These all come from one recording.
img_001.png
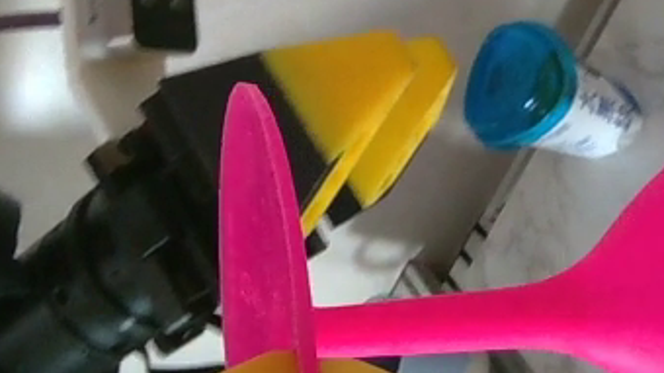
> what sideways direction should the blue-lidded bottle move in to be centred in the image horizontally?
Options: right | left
left
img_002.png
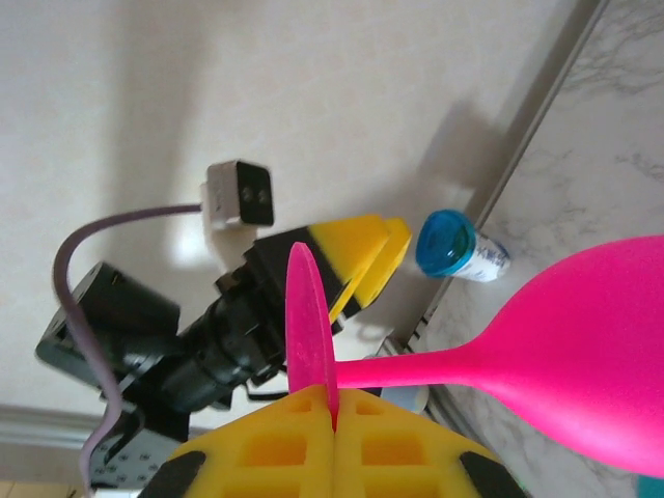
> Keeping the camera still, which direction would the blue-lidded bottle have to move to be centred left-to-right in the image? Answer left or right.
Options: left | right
left
